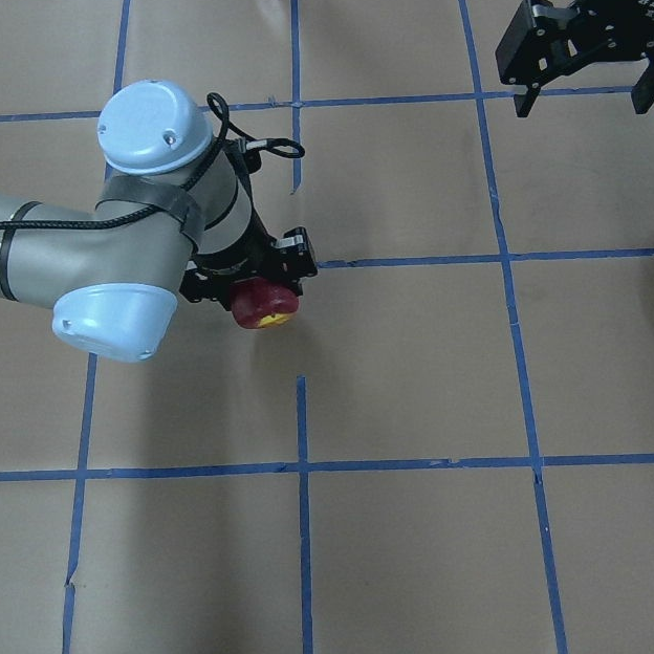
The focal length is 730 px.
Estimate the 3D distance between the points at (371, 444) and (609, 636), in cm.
28.7
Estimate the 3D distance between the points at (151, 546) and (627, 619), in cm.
47.7
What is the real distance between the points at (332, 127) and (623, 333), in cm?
43.3
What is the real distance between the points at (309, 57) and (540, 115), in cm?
31.7
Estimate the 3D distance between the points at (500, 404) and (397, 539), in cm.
18.5
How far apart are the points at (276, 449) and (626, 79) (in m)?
0.663
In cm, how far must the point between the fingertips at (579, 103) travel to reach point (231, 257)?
30.9
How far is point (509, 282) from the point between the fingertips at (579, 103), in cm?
32.7
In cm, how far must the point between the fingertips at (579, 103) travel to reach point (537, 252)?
33.0
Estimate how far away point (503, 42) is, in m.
0.507
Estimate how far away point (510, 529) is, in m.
0.748
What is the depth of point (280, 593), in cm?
73.3
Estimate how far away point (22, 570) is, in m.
0.757
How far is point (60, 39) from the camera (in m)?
1.047
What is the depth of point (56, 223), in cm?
50.8
